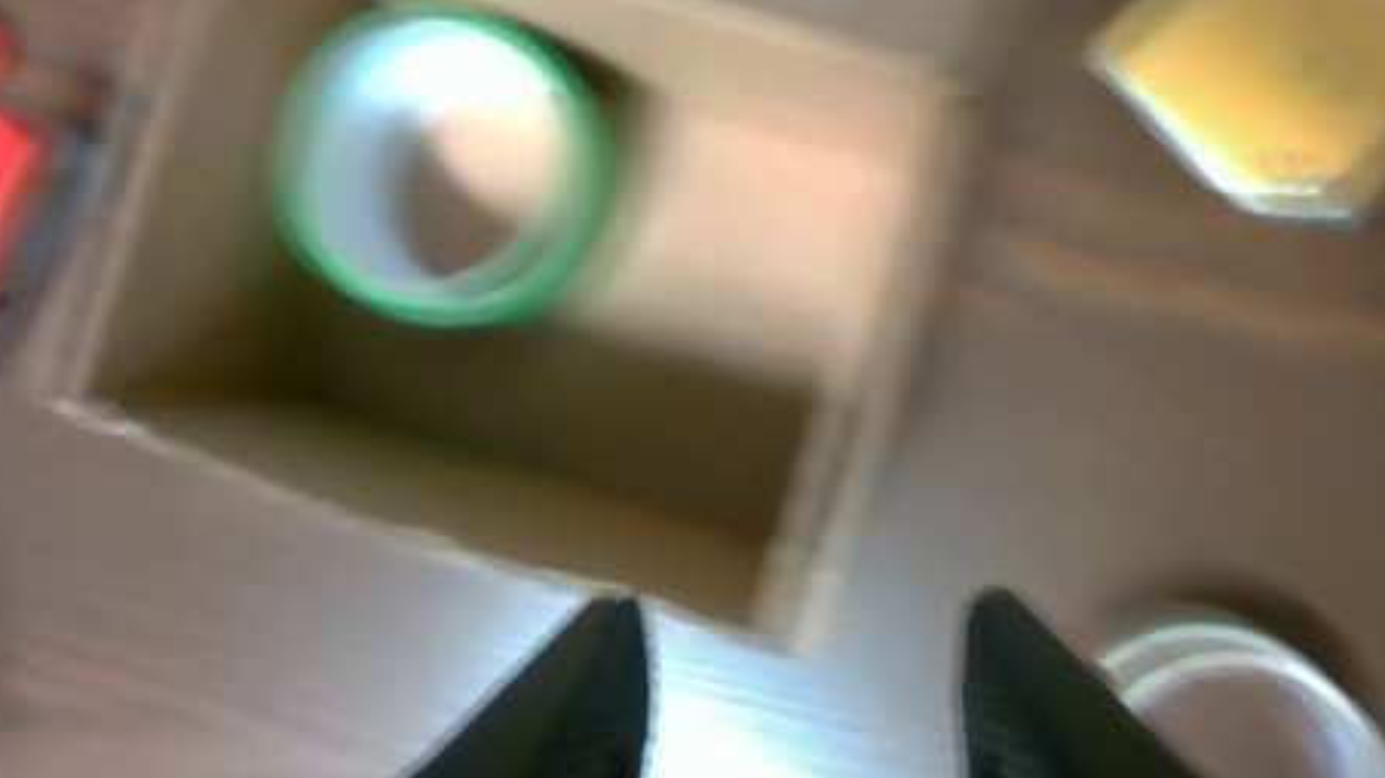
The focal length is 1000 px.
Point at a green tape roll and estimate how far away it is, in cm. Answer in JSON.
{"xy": [421, 59], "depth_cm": 28.8}
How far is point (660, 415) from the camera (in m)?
0.326
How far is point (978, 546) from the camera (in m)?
0.316
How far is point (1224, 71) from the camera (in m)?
0.300
